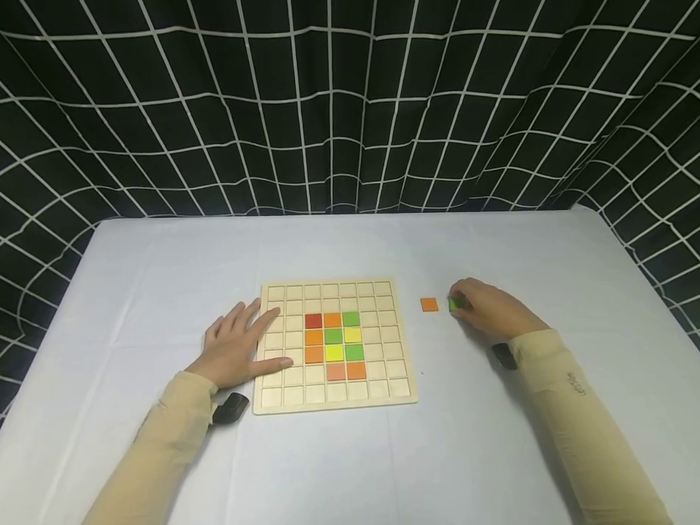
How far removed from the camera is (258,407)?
461 millimetres

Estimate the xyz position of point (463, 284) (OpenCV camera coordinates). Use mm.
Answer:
(173, 37, 526)

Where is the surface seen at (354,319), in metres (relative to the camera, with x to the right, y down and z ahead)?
(0.007, 0.099, 0.544)

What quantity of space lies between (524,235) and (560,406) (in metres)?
0.381

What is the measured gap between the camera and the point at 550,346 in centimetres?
41.6

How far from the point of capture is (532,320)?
44.7 cm

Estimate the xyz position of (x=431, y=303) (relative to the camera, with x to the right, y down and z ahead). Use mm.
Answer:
(134, 76, 571)

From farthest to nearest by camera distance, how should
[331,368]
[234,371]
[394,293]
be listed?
1. [394,293]
2. [331,368]
3. [234,371]

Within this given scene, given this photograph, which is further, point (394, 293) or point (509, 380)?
point (394, 293)

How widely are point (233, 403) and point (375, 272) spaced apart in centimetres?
30.7

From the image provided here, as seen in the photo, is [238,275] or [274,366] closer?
[274,366]

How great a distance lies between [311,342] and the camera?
1.706 feet

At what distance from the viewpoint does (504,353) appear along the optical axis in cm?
48.9

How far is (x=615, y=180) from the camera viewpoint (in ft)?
2.249

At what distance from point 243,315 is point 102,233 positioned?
0.324 meters

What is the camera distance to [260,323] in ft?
1.719

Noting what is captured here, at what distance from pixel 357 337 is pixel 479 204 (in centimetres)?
43.5

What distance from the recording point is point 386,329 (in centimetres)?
53.7

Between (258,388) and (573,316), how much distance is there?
0.516m

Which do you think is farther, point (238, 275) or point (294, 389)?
point (238, 275)

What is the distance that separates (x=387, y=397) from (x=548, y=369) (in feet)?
0.680

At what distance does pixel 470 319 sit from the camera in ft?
1.668

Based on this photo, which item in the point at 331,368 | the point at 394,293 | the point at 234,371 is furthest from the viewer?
the point at 394,293
